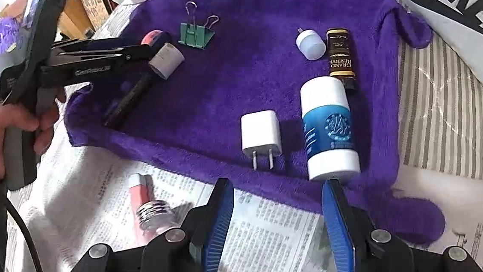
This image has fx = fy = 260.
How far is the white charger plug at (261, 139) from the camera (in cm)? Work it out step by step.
Real size ≈ 2.9 cm
Endpoints: (242, 142), (280, 138)
Apparent size = √((280 − 242)² + (142 − 138)²) = 38 px
Depth = focal length × real size / apparent size = 260 × 2.9 / 38 = 19.8 cm
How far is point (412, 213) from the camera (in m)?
0.141
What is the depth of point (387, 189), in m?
0.147
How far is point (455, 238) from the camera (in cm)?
14.9
